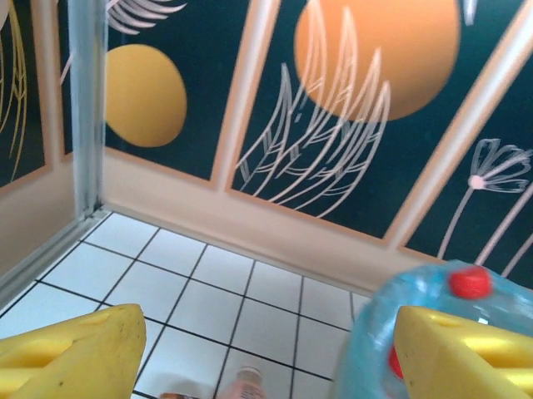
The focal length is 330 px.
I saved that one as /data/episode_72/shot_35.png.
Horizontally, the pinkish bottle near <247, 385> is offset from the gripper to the left.
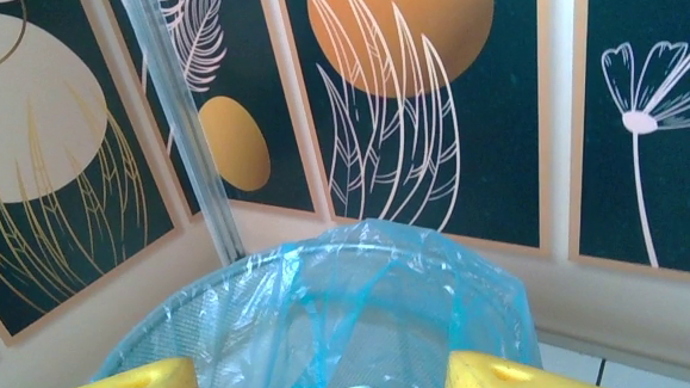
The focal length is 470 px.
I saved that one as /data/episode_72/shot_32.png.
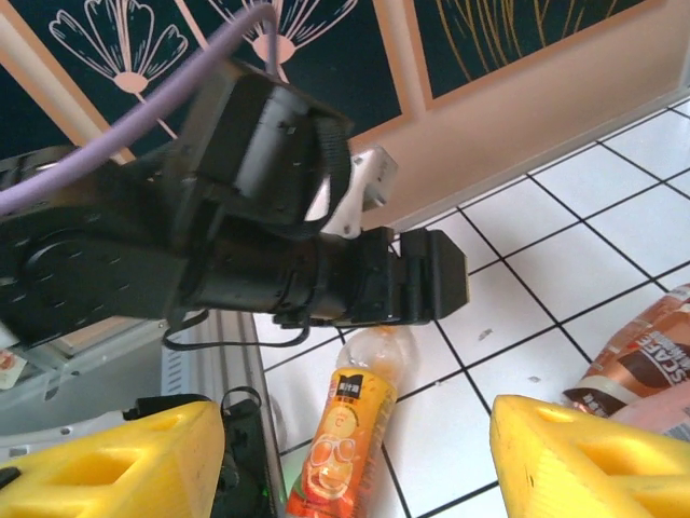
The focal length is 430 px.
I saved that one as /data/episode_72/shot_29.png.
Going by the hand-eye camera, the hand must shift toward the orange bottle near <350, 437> down.
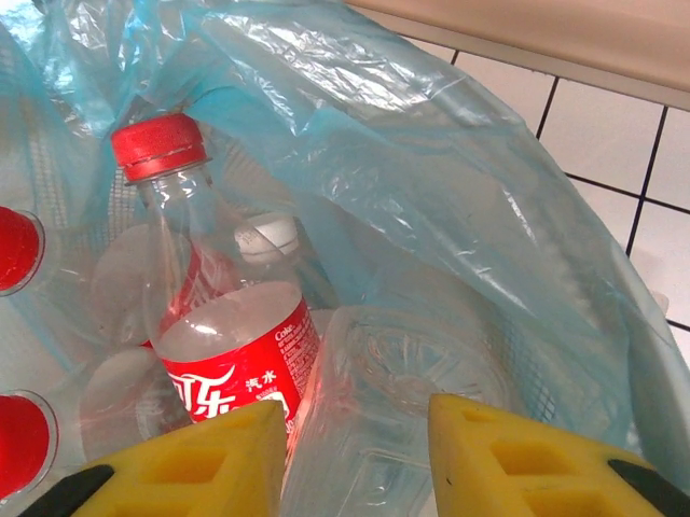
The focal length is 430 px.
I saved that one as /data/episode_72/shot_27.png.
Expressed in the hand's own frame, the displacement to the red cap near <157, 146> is 2.5 inches left, 1.8 inches up and 2.9 inches forward.
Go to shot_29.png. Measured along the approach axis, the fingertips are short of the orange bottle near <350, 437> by 6.9 inches.
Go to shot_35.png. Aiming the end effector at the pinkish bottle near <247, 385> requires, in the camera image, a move down.
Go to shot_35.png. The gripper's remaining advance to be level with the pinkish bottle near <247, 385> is 7.0 inches.
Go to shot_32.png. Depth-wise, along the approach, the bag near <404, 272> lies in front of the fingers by 8.3 inches.
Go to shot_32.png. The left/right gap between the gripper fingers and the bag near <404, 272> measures 2.6 inches right.
